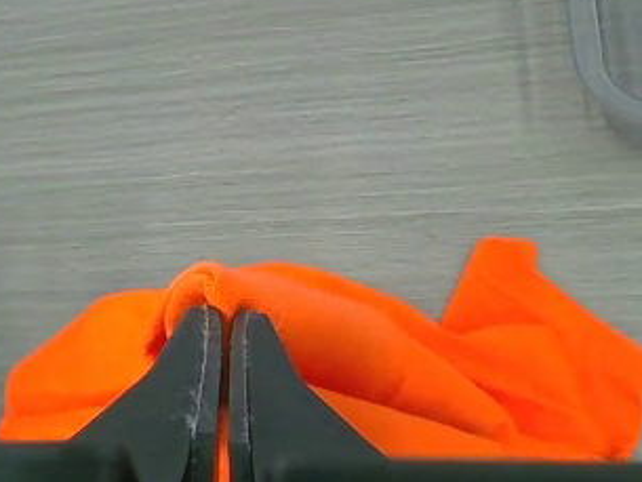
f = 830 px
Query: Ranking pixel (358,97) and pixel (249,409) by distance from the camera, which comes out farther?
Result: pixel (358,97)
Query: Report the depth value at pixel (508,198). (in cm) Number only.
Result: 49.6
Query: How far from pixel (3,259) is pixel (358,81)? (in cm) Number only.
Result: 27.0
